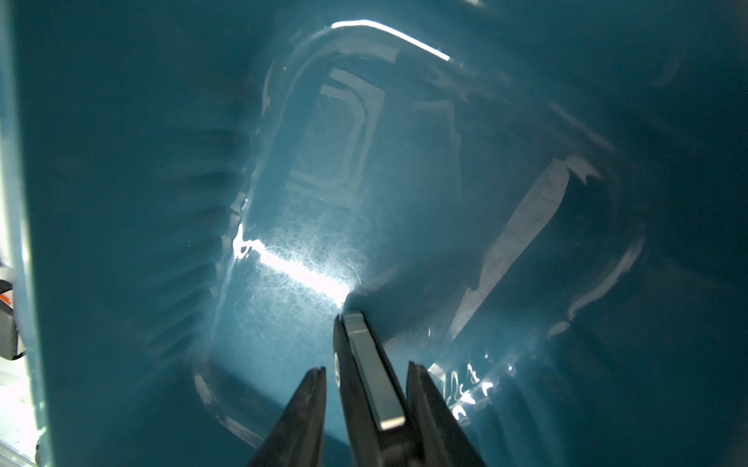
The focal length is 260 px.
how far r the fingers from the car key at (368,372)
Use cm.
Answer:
1.0cm
